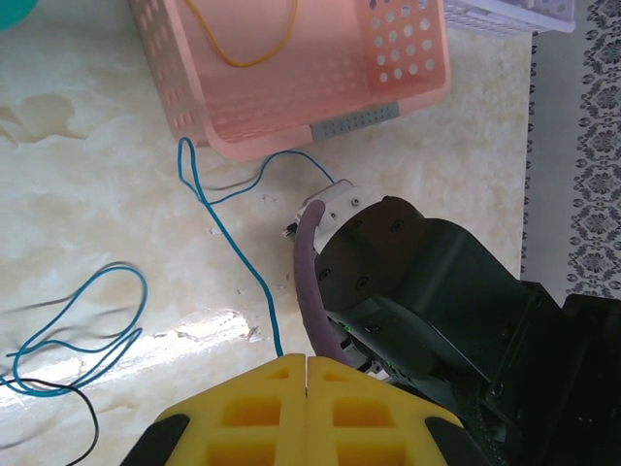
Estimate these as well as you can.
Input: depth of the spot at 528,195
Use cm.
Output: Somewhere near 63.4 centimetres.
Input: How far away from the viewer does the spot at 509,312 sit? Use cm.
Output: It's about 13.8 centimetres away.
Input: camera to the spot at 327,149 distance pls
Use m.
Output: About 0.342 metres from the camera.
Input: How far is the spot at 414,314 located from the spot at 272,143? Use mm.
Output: Somewhere around 132 millimetres.
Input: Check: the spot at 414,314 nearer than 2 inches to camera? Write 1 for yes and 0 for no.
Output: 0
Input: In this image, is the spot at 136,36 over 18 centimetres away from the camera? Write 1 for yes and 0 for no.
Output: 1
